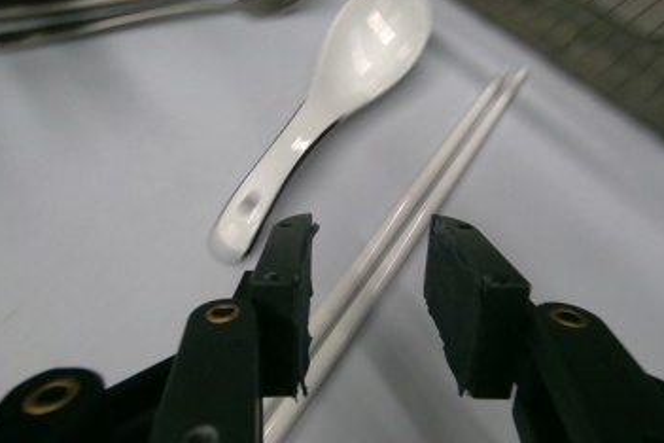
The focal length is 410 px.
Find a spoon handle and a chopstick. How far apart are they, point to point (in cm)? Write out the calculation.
Spoon handle: pixel (250, 205), depth ≈ 14.7 cm
Chopstick: pixel (335, 322), depth ≈ 13.8 cm
Difference across the image ≈ 5.0 cm
Depth difference = 14.7 - 13.8 = 0.9 cm
Straight-line distance = √(difference across the image² + depth difference²) = √(5.0² + 0.9²) = 5.1 cm
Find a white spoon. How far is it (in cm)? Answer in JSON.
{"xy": [377, 36], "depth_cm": 17.5}
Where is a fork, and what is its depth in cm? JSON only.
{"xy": [23, 38], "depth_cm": 21.1}
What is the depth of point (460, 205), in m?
0.154
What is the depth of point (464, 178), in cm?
15.8
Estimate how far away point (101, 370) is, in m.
0.136
